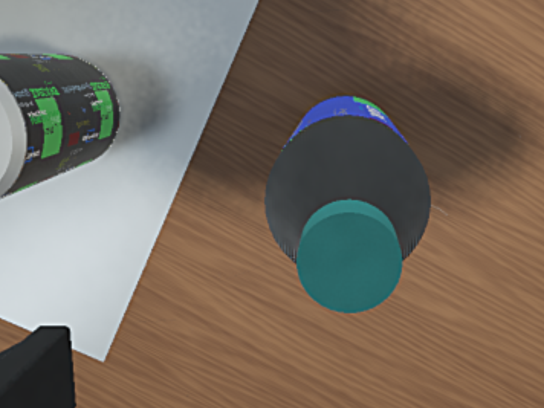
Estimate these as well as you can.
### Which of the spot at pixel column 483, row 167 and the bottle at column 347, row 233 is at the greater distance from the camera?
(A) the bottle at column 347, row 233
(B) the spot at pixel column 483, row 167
(B) the spot at pixel column 483, row 167

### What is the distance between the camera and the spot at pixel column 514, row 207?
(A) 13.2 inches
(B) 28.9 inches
(A) 13.2 inches

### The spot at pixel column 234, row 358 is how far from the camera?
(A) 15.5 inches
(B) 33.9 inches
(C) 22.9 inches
(A) 15.5 inches

